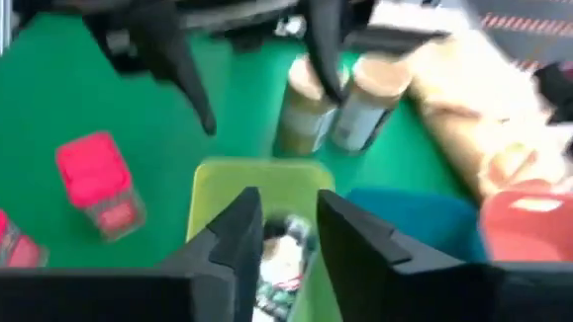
1. Is the horizontal gap from the blue bin at column 432, row 217 to the right edge bigger than half the image width?
No
2. Would nudging the camera rightward bring the blue bin at column 432, row 217 closer to the middle of the view?
Yes
